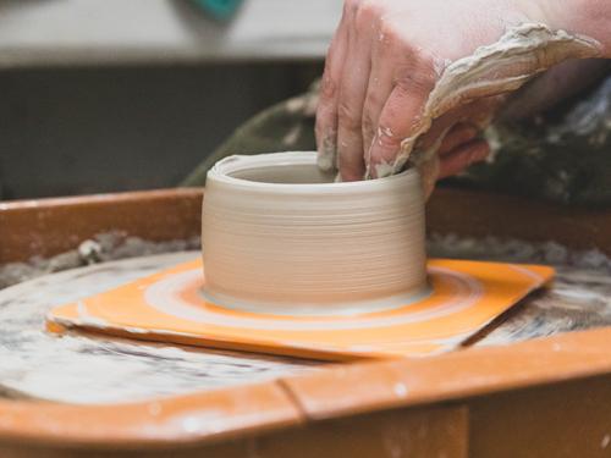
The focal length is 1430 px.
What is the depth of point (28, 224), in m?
1.093
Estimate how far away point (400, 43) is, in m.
0.861
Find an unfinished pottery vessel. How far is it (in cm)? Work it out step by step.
Location: (309, 237)
Edges: (204, 225), (424, 252)
Size in the image = √((424 − 204)² + (252 − 225)²) = 222 px
Real size ≈ 13.5 cm
Distance = focal length × real size ÷ size in the image = 1430 × 13.5 ÷ 222 = 87.0 cm
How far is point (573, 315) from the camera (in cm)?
89.8
